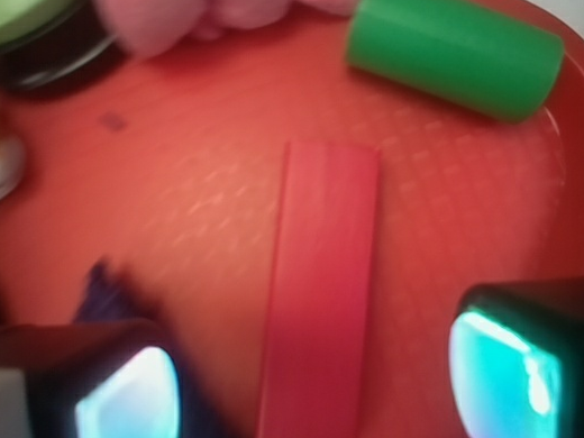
Q1. Mirror this picture across its horizontal midline: is the red tray at (154, 174) now left or right of centre?
a: right
b: left
A1. b: left

Q2. Which way, left or right in the image, would the green cylinder at (429, 39) be shoved if the red block at (329, 191) were pushed straight into it?
a: left
b: right
A2. b: right

Q3. Which sits closer to the frame's left border: the green cylinder at (429, 39) or the red block at (329, 191)?
a: the red block
b: the green cylinder
A3. a: the red block

Q4. If the image is read out row by row starting from the top, is the red block at (329, 191) reached after the green cylinder at (429, 39)?
a: no
b: yes
A4. b: yes

